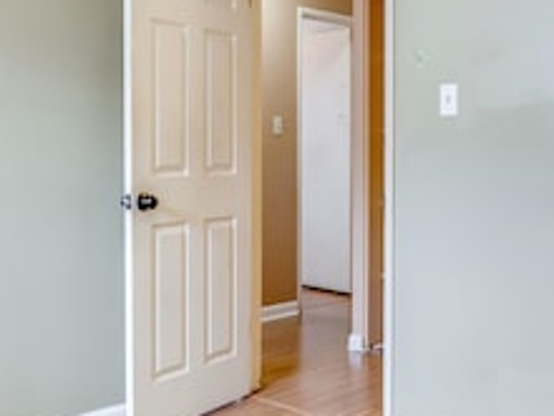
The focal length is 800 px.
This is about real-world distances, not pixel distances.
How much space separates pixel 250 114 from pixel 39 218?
1.07 meters

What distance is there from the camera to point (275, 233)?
209 inches

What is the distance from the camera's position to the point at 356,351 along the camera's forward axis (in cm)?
448

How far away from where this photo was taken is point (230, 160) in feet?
11.4

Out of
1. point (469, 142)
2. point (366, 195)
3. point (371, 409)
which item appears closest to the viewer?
point (469, 142)

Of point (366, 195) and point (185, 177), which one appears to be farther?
point (366, 195)

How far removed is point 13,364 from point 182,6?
60.1 inches

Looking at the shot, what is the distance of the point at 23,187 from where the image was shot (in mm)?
2966

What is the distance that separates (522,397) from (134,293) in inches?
56.7

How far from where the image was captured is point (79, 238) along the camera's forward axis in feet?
10.4

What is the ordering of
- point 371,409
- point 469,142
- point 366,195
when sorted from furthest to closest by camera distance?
point 366,195
point 371,409
point 469,142

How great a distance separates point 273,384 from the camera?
3894 millimetres

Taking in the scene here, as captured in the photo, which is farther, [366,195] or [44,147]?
[366,195]

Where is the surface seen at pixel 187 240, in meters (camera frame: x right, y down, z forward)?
(-0.37, 0.13, 3.29)

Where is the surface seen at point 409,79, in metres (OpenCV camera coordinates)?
(0.51, -0.50, 3.08)

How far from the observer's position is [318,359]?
4346mm

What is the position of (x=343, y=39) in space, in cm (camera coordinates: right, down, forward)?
(51, -130, 609)

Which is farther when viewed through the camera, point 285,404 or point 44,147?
point 285,404

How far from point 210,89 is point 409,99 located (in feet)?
2.76

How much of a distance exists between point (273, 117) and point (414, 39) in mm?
2284

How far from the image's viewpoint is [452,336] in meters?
3.03

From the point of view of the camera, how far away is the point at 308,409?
3534 mm

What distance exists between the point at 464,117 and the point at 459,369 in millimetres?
925
